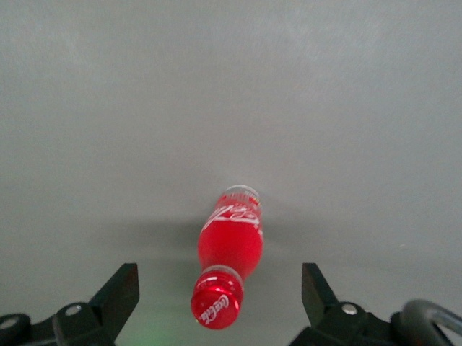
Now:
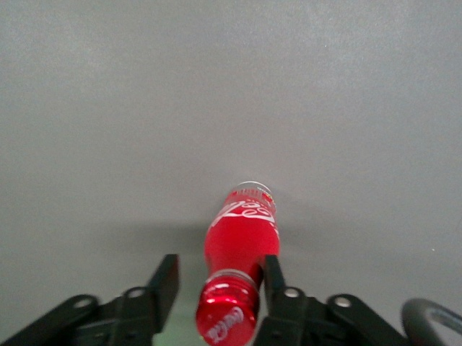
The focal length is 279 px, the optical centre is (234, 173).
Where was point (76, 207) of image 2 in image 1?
[77, 208]
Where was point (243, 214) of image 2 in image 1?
[231, 218]
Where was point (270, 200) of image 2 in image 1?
[256, 203]
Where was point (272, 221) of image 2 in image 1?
[257, 223]
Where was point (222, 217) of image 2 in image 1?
[213, 220]
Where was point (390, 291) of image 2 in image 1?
[366, 284]
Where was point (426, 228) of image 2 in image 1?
[399, 228]
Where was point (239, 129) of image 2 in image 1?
[229, 136]
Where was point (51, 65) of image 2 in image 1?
[51, 73]
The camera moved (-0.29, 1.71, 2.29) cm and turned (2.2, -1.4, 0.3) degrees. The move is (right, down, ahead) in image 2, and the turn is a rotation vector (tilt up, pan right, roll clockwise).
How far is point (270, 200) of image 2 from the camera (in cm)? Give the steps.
Match in image 1: (256, 203)
Lens distortion: small
With the camera's turn undone = (256, 203) rotated by (-2.2, 1.4, -0.3) degrees = (263, 214)
Disparity in y = 214 - 200 = 14 px
Pixels from centre = 214 - 173 = 41 px
Depth = (focal length * move down - pixels from centre * move ahead) / disparity = (279 * 1.71 - 41 * 2.29) / 14 = (477.09 - 93.89) / 14 = 383.2 / 14 = 27.4 cm
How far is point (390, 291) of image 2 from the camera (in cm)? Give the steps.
Match in image 1: (366, 284)
Lens distortion: small
With the camera's turn undone = (366, 284) rotated by (-2.2, 1.4, -0.3) degrees = (377, 297)
Disparity in x = 377 - 390 = -13 px
Pixels from centre = 377 - 234 = 143 px
Depth = (focal length * move right - pixels from centre * move ahead) / disparity = (279 * (-0.29) - 143 * 2.29) / (-13) = (-80.91 - 327.47) / (-13) = -408.38 / (-13) = 31.4 cm
